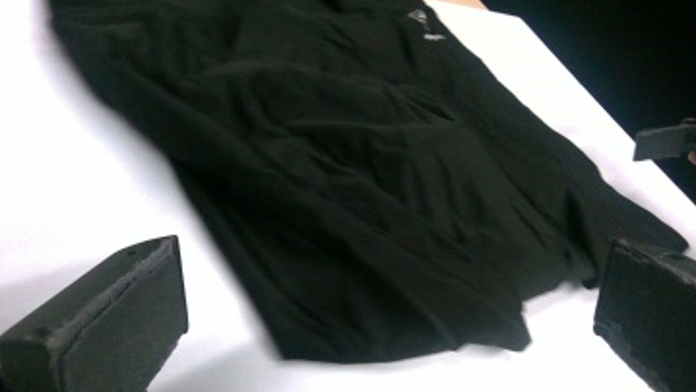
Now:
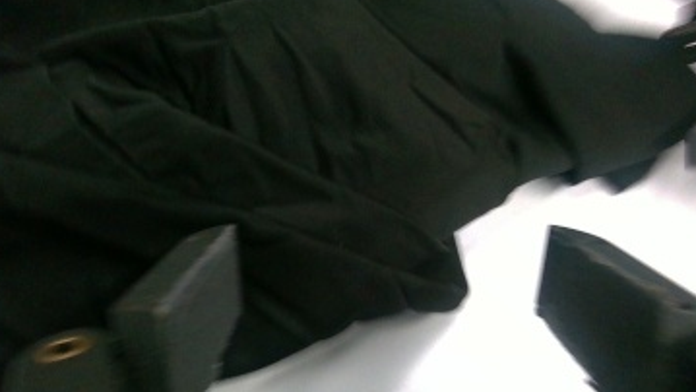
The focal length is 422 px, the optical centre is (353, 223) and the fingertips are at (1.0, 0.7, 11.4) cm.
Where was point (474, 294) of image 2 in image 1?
[534, 344]
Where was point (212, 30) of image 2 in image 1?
[400, 142]
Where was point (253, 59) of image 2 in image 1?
[422, 166]
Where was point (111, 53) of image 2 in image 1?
[328, 139]
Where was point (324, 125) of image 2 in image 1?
[460, 216]
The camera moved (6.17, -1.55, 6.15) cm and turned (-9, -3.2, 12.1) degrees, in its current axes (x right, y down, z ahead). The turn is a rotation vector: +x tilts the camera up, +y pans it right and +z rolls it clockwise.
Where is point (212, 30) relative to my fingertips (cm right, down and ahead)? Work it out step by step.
Match in image 1: (400, 142)
Lens distortion: small
With the camera's turn undone = (400, 142) rotated by (9, 3.2, -12.1) degrees = (400, 59)
Shift in x = 400 - 212 = 188 px
Pixels from centre = 400 - 353 = 47 px
Depth = (focal length × move right - pixels from centre × move ahead) / shift = (422 × 6.17 - 47 × 6.15) / 188 = (2603.74 - 289.05) / 188 = 2314.69 / 188 = 12.3 cm
Right of the camera = (x - centre x) × depth / focal length = (212 - 353) × 12.3 / 422 = -4.1 cm
Down from the camera = (y - centre y) × depth / focal length = (30 - 223) × 12.3 / 422 = -5.6 cm
Offset = (right, down, depth) - fingertips = (-4.1, -5.6, 12.3) - (1.0, 0.7, 11.4) = (-5.1, -6.3, 0.9) cm
Between the fingers? no
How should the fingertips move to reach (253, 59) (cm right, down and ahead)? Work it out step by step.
Match in image 1: (422, 166)
Lens distortion: small
With the camera's turn undone = (422, 166) rotated by (9, 3.2, -12.1) degrees = (428, 79)
Shift in x = 428 - 253 = 175 px
Pixels from centre = 428 - 353 = 75 px
Depth = (focal length × move right - pixels from centre × move ahead) / shift = (422 × 6.17 - 75 × 6.15) / 175 = (2603.74 - 461.25) / 175 = 2142.49 / 175 = 12.2 cm
Right of the camera = (x - centre x) × depth / focal length = (253 - 353) × 12.2 / 422 = -2.9 cm
Down from the camera = (y - centre y) × depth / focal length = (59 - 223) × 12.2 / 422 = -4.7 cm
Offset = (right, down, depth) - fingertips = (-2.9, -4.7, 12.2) - (1.0, 0.7, 11.4) = (-3.9, -5.4, 0.8) cm
Between the fingers? no
